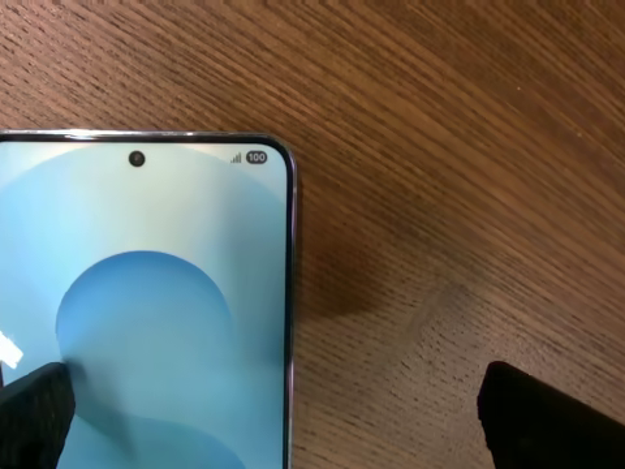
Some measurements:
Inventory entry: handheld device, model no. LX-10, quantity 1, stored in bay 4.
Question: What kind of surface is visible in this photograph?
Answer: The surface is brown wood with a visible grain.

Question: distance the surface at (20, 246) and the surface at (17, 292)
Answer: 1.1 cm

Question: Measured from the camera, is the phone at pixel (134, 300) farther than the surface at (580, 292)? Return a boolean.
Answer: false

Question: From the camera's point of view, which is nearer: the surface at (580, 119) or the surface at (20, 246)?
Answer: the surface at (20, 246)

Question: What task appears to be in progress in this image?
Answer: A gripper appears to be positioned over a smartphone, possibly to pick it up or move it.

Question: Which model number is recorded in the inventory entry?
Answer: The recorded model number is LX-10.

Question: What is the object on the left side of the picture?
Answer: A smartphone

Question: Is the surface at (17, 292) less than 4 cm out from the lens? Return a boolean.
Answer: false

